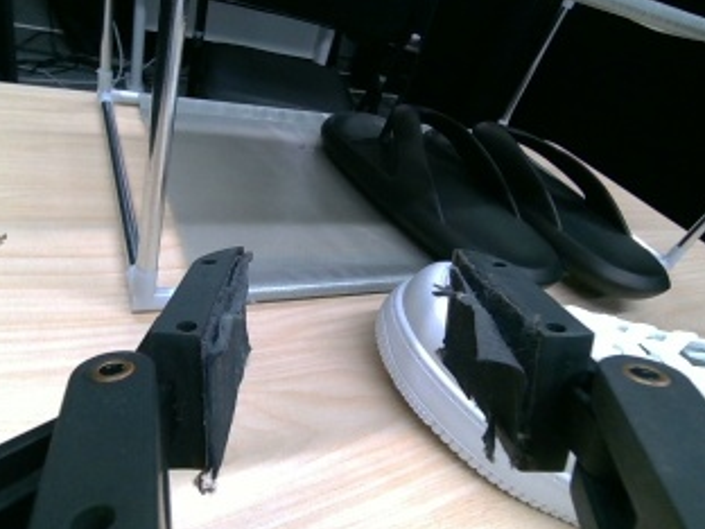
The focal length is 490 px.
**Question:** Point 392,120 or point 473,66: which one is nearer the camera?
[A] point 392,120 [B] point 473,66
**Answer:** A

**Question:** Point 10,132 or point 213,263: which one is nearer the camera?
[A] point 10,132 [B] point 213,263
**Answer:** B

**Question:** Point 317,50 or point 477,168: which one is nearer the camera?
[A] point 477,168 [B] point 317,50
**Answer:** A

